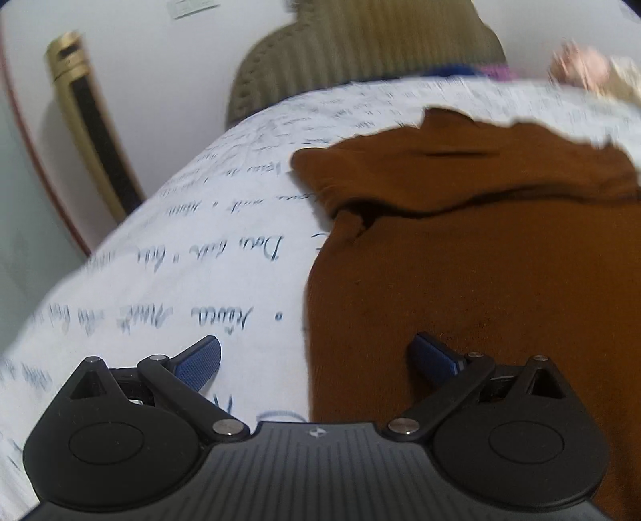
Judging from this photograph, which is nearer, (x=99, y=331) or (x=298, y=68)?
(x=99, y=331)

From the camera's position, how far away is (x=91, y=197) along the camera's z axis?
0.882 metres

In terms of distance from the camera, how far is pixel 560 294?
12.6 cm

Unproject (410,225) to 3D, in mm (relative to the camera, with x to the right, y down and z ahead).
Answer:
(63, -26, 196)

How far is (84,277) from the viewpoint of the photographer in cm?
22.2

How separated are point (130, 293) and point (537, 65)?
264.2 centimetres

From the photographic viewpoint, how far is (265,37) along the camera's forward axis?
0.927 meters

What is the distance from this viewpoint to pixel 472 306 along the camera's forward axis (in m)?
0.139

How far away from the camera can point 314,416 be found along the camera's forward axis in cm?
11.9

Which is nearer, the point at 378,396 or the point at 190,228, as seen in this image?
the point at 378,396

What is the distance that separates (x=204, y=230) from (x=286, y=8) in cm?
121.6

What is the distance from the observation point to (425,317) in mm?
142

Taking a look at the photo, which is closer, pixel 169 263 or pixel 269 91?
pixel 169 263

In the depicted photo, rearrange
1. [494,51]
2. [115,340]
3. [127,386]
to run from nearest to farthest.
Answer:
[127,386]
[115,340]
[494,51]

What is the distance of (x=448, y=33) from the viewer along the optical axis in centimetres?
125.0

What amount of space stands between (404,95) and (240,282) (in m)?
0.519

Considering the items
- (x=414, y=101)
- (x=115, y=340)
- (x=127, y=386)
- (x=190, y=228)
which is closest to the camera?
(x=127, y=386)

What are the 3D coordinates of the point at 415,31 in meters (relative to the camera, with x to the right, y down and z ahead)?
(0.516, -1.209, 1.158)

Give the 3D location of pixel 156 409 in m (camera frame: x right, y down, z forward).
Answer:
(-0.040, 0.037, 0.061)

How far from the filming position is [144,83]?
2.637 ft

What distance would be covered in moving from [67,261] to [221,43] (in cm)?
96.6

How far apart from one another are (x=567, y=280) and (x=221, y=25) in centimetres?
125.2
